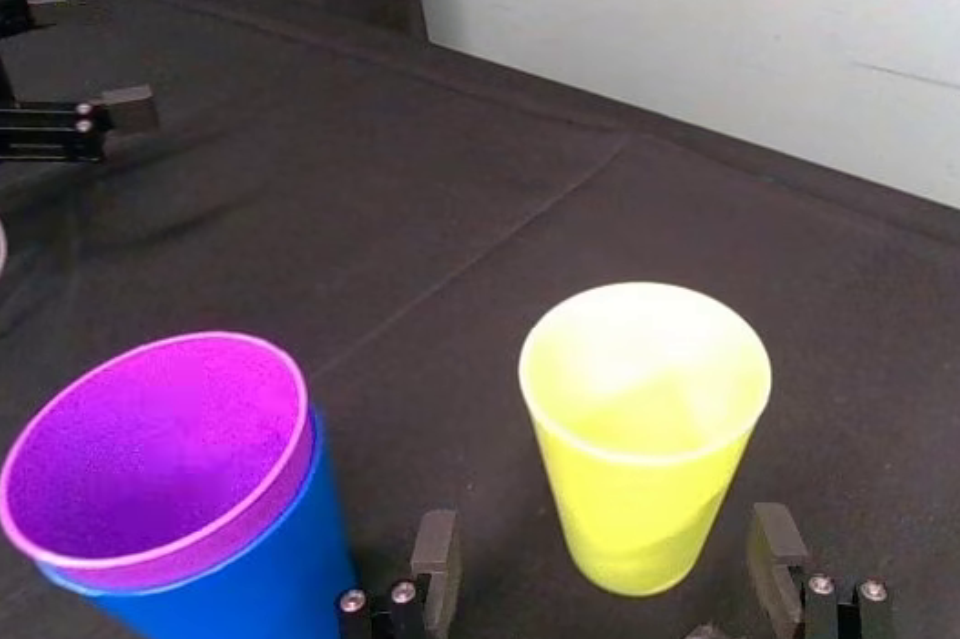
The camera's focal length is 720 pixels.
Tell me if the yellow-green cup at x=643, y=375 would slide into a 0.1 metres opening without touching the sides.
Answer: Yes
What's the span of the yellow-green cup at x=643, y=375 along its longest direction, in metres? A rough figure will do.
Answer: 0.08
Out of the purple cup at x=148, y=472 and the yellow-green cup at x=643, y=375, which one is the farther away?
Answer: yellow-green cup
